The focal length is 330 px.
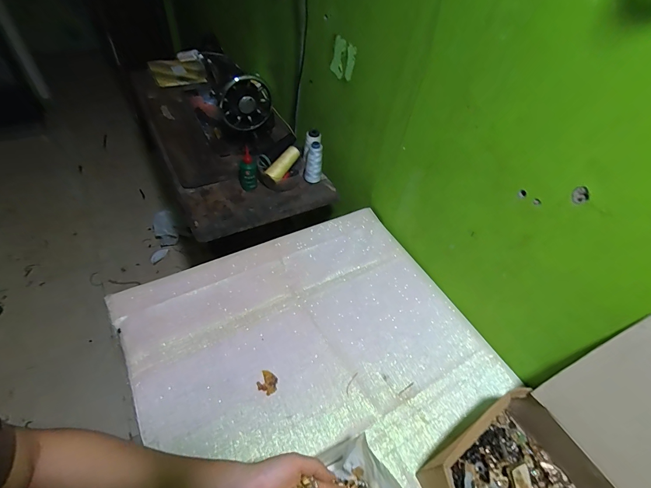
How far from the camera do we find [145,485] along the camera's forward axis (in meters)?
0.316

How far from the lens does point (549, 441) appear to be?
49.5 centimetres

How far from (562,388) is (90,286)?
5.365ft

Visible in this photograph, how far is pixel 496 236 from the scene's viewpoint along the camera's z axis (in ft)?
1.836

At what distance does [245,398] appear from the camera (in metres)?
0.543

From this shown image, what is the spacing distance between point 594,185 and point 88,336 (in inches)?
62.55

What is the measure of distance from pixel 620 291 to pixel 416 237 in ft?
1.249

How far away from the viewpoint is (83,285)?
140.1 centimetres

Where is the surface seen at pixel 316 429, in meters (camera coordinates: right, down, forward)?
(-0.014, 0.295, 0.522)

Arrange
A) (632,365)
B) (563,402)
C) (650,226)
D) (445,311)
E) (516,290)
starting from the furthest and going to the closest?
(445,311)
(516,290)
(563,402)
(632,365)
(650,226)

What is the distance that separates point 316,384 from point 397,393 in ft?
0.465

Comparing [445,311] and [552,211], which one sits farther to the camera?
[445,311]

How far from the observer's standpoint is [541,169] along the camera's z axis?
465 millimetres

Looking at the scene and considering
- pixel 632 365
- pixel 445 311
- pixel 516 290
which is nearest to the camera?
pixel 632 365

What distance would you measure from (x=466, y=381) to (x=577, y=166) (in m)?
0.394

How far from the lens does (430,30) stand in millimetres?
543

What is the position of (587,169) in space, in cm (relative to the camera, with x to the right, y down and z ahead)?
(33.1, -9.4, 41.6)

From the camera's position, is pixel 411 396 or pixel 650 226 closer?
pixel 650 226

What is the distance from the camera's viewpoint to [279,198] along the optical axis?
33.38 inches

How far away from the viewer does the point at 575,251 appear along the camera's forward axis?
0.449 meters

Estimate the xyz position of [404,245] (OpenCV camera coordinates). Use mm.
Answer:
(191, 4, 793)

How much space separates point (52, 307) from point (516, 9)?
1.714 m

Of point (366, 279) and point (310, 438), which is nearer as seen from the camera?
point (310, 438)
